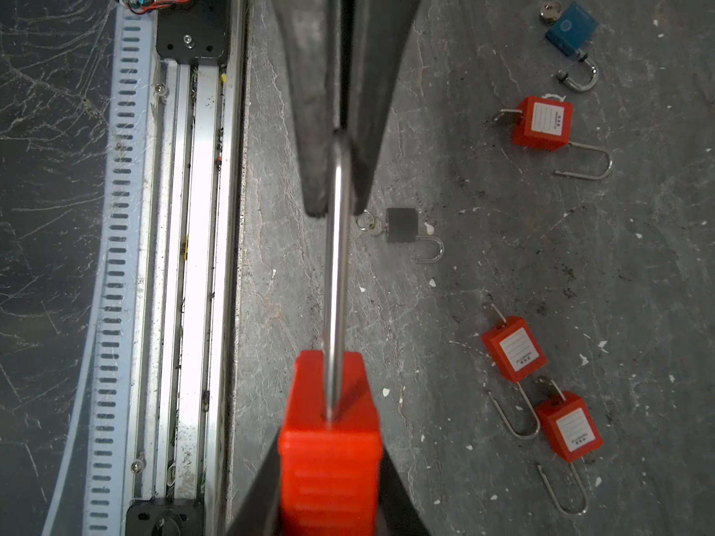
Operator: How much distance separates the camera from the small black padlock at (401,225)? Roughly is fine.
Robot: roughly 0.31 m
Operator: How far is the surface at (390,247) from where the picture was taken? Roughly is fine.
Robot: roughly 0.31 m
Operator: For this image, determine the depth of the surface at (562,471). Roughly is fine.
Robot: roughly 0.32 m
